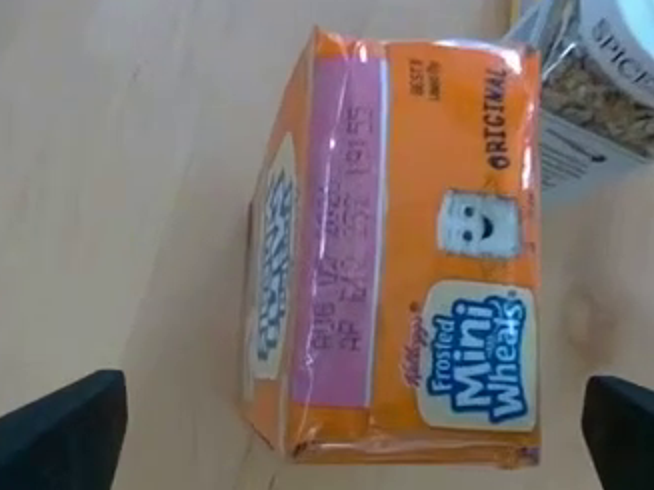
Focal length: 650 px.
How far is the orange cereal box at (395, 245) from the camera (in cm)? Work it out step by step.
Real size ≈ 6.5 cm
Edges: (389, 461), (402, 43)
Size in pixels = √((402 - 389)² + (461 - 43)²) = 418 px
Depth = focal length × real size / size in pixels = 650 × 6.5 / 418 = 10.1 cm
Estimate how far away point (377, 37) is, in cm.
23.7
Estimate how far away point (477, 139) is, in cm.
10.1
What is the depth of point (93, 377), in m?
0.101
